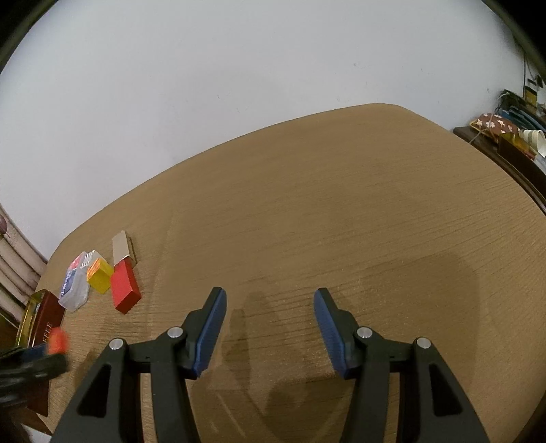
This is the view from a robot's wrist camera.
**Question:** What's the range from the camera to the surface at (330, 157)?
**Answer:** around 24.1 centimeters

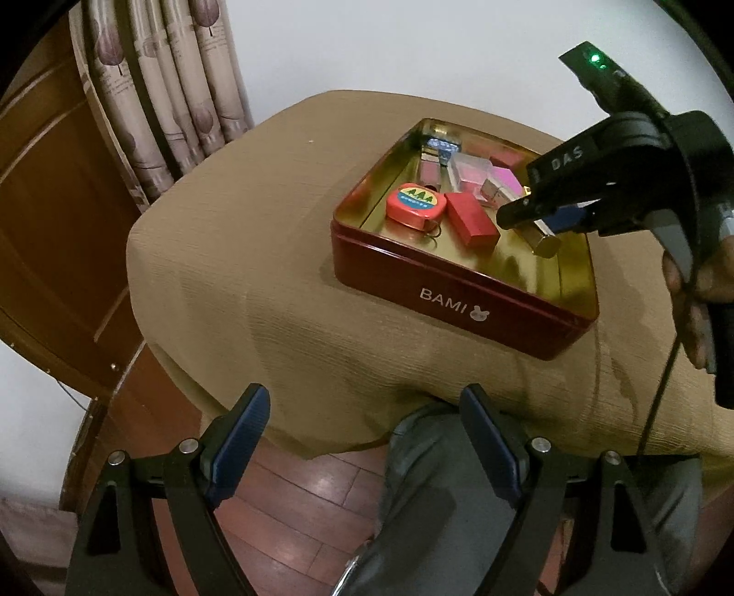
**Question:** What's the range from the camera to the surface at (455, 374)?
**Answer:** around 17.0 centimeters

